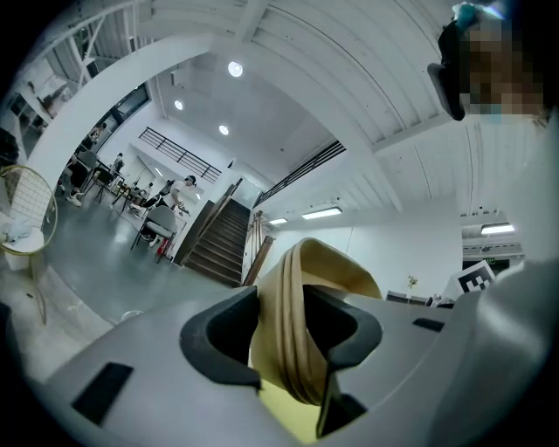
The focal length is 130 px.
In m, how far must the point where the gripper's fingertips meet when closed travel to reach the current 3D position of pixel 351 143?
1.75

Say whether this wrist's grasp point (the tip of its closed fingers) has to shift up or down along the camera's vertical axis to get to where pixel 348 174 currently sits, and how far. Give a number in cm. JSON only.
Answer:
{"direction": "up", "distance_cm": 82.5}

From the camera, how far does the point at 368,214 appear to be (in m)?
2.40

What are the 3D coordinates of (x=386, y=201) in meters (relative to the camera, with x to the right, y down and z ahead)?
(2.011, -0.410, 2.051)

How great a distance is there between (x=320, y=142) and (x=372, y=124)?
4058mm

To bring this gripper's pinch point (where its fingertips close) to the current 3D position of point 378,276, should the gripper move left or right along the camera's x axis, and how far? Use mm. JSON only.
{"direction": "right", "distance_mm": 1523}

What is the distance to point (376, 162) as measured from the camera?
1.33 m

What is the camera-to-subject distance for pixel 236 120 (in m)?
4.79

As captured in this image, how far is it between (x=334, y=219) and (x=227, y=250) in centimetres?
279.0

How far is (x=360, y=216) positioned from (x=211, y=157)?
22.680 feet

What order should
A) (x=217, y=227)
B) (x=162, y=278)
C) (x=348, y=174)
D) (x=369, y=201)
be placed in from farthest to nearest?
(x=217, y=227) > (x=369, y=201) > (x=348, y=174) > (x=162, y=278)

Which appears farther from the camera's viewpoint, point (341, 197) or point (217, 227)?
point (217, 227)

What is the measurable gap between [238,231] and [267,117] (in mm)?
4553

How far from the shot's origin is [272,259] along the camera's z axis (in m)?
4.82

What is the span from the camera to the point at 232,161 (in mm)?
6774

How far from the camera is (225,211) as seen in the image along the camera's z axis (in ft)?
15.79

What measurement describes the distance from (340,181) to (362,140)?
941 millimetres

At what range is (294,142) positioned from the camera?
506.5cm

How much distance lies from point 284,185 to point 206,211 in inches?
112.49

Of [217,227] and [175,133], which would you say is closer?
[217,227]

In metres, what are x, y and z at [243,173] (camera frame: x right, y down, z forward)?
(-2.103, -2.945, 7.360)

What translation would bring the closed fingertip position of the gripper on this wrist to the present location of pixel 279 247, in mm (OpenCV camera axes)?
(-3, 862, 4754)

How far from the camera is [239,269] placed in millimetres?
2839

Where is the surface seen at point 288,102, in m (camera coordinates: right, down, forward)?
(0.337, -4.182, 3.614)

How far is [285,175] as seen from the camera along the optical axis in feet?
22.83

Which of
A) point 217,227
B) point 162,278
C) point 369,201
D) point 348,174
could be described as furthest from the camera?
point 217,227
